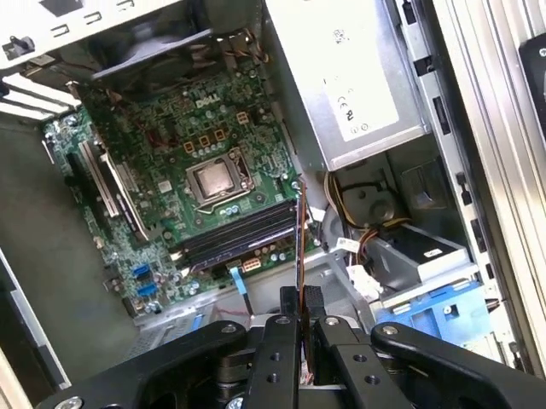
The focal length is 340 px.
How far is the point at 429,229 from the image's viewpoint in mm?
326

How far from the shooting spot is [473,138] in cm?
23.0

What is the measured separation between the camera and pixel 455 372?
0.285ft

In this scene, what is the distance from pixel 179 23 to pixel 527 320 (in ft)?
1.084

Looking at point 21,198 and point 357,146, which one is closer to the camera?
point 357,146

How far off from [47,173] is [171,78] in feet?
0.586

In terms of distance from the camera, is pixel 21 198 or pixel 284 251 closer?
pixel 21 198

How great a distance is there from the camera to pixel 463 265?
0.837 feet

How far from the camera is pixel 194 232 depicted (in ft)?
1.275

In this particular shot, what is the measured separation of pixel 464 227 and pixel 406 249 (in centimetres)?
5.9

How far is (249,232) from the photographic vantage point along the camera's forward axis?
384mm

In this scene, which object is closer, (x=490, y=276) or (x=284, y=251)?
(x=490, y=276)

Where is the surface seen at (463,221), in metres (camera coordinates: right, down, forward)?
(0.139, 0.010, 0.245)

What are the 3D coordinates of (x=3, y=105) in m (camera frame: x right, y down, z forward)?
(-0.240, -0.091, 0.296)

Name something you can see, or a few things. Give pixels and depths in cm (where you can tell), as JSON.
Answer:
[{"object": "board", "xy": [161, 136], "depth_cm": 37.5}, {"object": "ram", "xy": [300, 244]}]

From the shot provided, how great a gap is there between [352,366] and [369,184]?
333mm

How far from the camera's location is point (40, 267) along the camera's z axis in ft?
0.960

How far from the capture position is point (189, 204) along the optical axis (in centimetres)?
38.5
